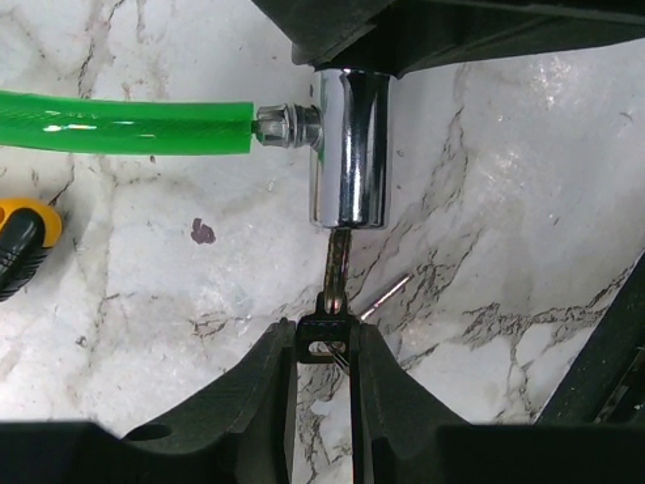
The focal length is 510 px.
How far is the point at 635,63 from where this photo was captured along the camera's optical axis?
6.59 inches

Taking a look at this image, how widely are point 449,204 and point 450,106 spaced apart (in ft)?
0.107

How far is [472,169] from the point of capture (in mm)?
174

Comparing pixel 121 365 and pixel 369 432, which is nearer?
pixel 369 432

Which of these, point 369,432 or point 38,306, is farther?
point 38,306

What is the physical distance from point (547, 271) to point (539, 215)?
0.020 m

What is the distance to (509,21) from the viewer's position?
81 millimetres

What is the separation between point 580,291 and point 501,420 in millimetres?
55

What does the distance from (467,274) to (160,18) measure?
0.134 meters

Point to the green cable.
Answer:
(83,126)

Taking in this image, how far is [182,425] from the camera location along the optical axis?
0.074 meters

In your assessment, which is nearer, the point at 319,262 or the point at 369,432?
the point at 369,432

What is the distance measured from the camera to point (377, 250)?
0.587ft

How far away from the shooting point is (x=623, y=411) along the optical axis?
18.4 cm

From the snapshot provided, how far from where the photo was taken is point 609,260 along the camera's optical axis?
0.574ft

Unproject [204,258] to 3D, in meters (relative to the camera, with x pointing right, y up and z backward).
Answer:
(-0.041, -0.006, -0.182)

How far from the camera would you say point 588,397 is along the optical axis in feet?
0.602

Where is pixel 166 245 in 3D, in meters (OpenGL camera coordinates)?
(-0.054, -0.001, -0.183)
